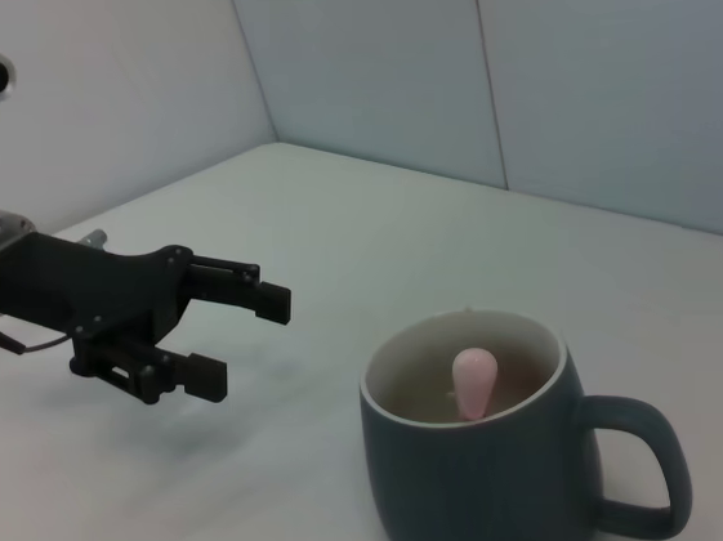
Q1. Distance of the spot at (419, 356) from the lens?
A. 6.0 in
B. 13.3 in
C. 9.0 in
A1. B

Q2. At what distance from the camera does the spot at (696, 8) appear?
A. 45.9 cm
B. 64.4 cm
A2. A

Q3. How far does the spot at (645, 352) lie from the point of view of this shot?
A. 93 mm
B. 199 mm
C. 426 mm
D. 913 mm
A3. C

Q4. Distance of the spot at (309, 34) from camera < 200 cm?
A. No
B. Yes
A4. B

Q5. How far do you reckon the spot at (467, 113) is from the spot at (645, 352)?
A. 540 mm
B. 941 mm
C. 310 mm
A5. C

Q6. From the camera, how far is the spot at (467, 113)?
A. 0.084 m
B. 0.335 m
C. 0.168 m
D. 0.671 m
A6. D

